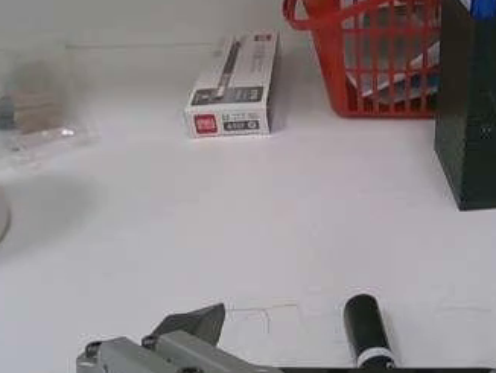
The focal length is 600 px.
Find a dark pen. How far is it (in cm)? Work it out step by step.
Pixel: (367, 337)
Edge pixels: (347, 338), (385, 328)
Size in pixels = √((385 − 347)² + (338 − 328)²) = 39 px
True size ≈ 1.7 cm
Distance = focal length × true size / size in pixels = 600 × 1.7 / 39 = 26.2 cm
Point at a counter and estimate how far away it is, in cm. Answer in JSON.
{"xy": [239, 219], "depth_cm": 33.7}
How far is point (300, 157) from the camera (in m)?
0.39
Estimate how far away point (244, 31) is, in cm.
56.1
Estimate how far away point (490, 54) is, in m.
0.28
